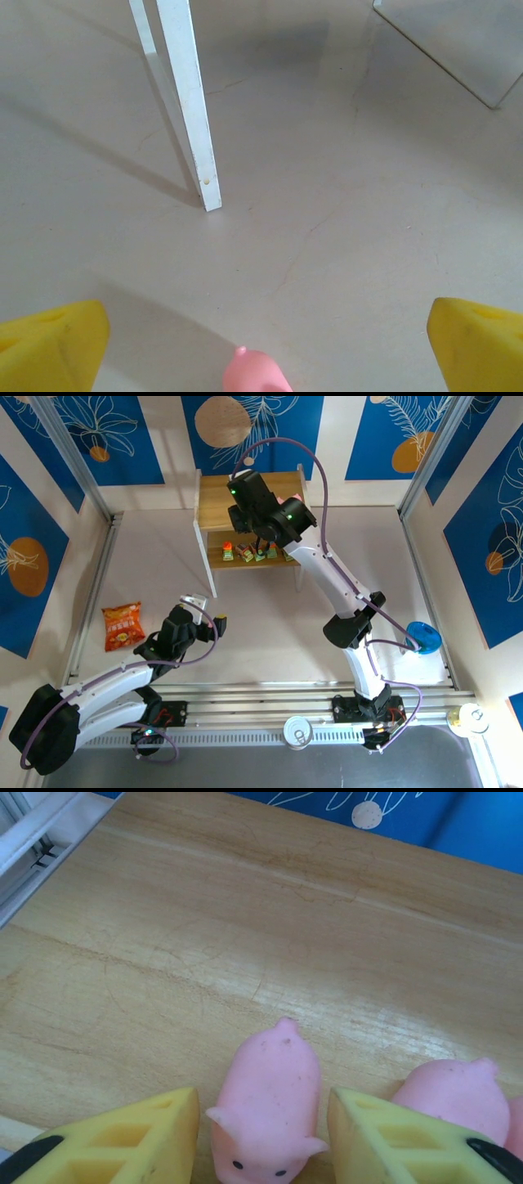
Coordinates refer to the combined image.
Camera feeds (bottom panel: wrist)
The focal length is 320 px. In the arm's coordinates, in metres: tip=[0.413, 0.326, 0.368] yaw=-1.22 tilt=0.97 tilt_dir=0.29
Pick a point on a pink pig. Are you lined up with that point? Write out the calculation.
Pink pig: pixel (266, 1070)
Where the gripper would land if lowered vertically: (264, 1103)
Gap right in the picture ≈ 0.000 m
Gap up in the picture ≈ 0.008 m
Picture right, in the arm's axes = (cos(yaw), sin(yaw)) = (cos(-1.22), sin(-1.22)) = (0.344, -0.939)
Picture up, in the arm's axes = (-sin(yaw), cos(yaw)) = (0.939, 0.344)
Move = gap right · picture right + gap up · picture up = 0.000 · (0.344, -0.939) + 0.008 · (0.939, 0.344) = (0.008, 0.003) m
New position = tip + move = (0.413, 0.326) + (0.008, 0.003) = (0.421, 0.329) m
Length of the move = √(0.008² + 0.003²) = 0.009 m
Lined up (within 0.02 m)? 0.009 < 0.02, so yes
